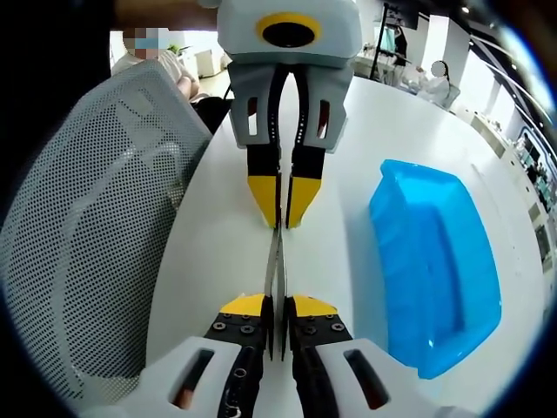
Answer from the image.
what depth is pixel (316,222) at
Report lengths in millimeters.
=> About 160 millimeters
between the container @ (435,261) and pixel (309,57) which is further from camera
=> The container @ (435,261)
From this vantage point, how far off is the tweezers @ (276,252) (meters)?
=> About 0.143 meters
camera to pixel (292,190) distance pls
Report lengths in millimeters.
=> About 129 millimeters
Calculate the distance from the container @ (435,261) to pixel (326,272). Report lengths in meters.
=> About 0.120 meters
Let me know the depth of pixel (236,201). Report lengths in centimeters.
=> About 17.2 centimeters
